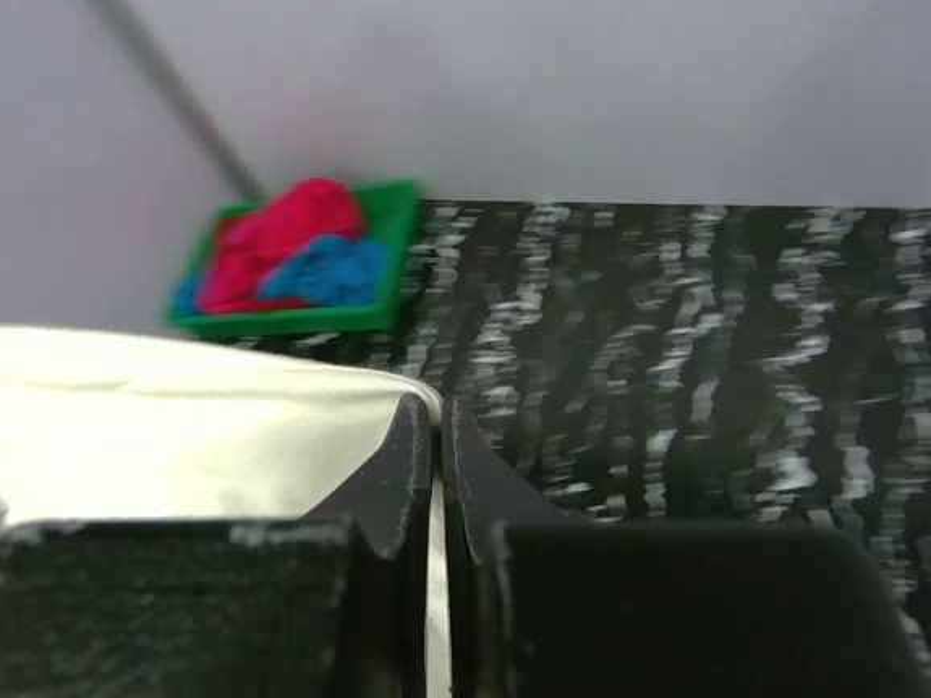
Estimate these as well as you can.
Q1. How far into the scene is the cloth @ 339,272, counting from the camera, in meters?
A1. The cloth @ 339,272 sits about 0.883 m away.

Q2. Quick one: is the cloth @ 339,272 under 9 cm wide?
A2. No

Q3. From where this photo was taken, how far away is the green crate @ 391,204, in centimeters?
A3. About 97.8 cm from the camera.

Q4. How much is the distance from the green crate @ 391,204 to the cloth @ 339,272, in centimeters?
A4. roughly 16.1 cm

